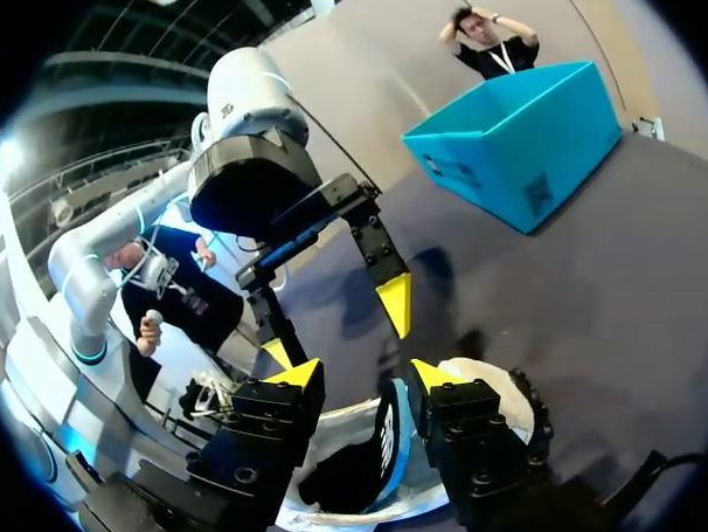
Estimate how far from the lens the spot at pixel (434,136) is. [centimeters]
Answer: 32 centimeters.
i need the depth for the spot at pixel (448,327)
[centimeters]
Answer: 26 centimeters.
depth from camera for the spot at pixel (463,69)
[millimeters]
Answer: 1134 millimeters.
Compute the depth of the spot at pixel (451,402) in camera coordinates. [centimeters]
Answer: 7 centimeters.
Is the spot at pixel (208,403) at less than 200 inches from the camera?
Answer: Yes.
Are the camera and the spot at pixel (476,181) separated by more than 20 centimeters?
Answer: Yes.
